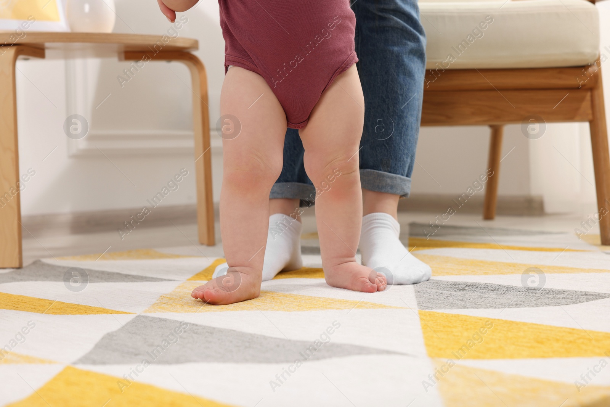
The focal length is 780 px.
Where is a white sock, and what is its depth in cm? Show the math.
Location: (277, 248)
Opposite edges: (212, 277), (302, 227)
Apparent size = √((302 − 212)² + (277 − 227)²) = 103 px
Real size ≈ 16.5 cm
Distance from the camera = focal length × real size ÷ apparent size = 780 × 16.5 ÷ 103 = 125.0 cm
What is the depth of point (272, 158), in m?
1.047
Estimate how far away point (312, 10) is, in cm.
103.5
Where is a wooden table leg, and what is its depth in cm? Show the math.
Location: (199, 136)
Opposite edges: (177, 52), (213, 244)
Apparent size = √((213 − 177)² + (244 − 52)²) = 195 px
Real size ≈ 41.5 cm
Distance from the camera = focal length × real size ÷ apparent size = 780 × 41.5 ÷ 195 = 166.0 cm
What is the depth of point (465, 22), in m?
1.420
